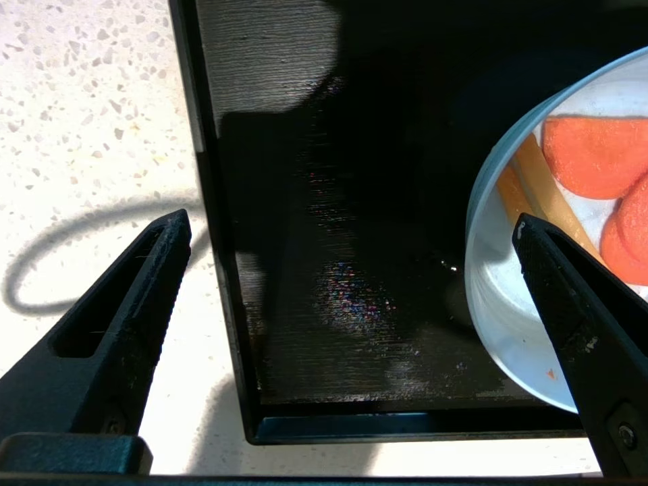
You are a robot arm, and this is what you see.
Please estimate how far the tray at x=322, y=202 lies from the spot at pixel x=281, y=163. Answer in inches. Looks like 0.9 inches.
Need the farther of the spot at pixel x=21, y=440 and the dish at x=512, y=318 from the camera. The dish at x=512, y=318 lies farther out.
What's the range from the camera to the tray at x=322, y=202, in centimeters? It's about 18.4 centimeters away.
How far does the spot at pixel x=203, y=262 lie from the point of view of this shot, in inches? Around 7.9 inches.
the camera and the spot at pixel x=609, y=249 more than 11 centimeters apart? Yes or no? yes
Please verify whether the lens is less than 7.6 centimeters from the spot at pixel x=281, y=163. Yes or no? no
